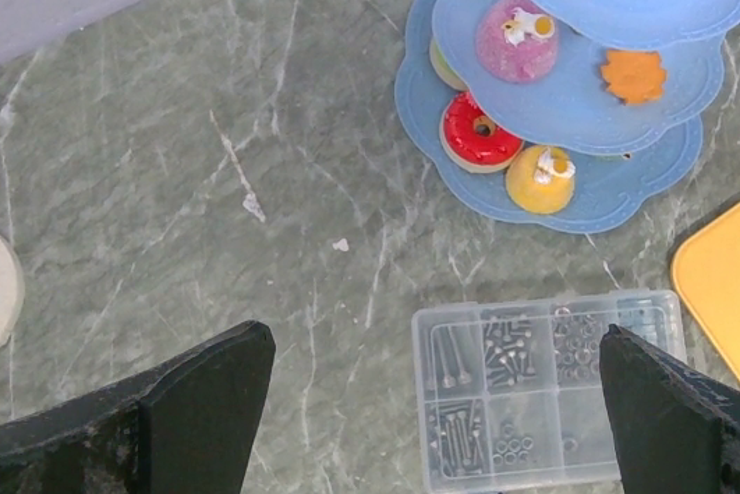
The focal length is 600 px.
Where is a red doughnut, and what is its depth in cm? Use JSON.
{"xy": [481, 147], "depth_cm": 47.3}
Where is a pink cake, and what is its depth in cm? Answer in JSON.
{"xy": [517, 30], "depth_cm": 37.5}
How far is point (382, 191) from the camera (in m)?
0.496
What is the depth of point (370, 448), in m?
0.465
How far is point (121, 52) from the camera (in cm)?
50.1
